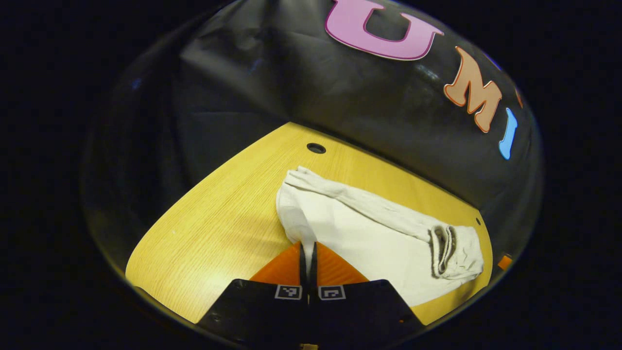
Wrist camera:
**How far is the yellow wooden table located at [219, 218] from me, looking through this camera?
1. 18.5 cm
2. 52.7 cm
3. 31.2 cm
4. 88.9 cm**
1

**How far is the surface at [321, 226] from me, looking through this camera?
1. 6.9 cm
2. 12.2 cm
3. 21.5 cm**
3

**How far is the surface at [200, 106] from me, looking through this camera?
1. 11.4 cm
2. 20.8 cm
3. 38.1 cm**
3

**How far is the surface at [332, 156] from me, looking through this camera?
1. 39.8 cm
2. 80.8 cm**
1

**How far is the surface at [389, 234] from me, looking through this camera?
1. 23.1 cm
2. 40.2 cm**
1

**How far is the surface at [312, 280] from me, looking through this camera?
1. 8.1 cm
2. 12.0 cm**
1

